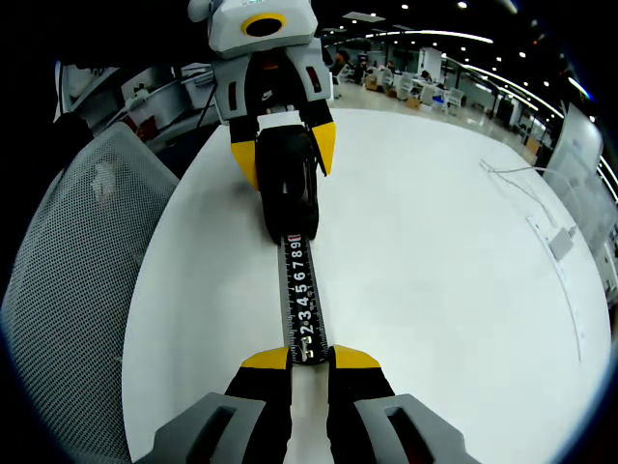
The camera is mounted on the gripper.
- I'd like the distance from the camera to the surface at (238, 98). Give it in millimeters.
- 129 mm
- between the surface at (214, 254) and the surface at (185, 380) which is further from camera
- The surface at (214, 254)
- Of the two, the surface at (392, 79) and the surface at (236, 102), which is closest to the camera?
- The surface at (236, 102)
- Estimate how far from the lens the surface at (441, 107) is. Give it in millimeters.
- 2809 mm
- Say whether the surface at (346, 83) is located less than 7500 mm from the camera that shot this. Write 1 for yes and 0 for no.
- 1
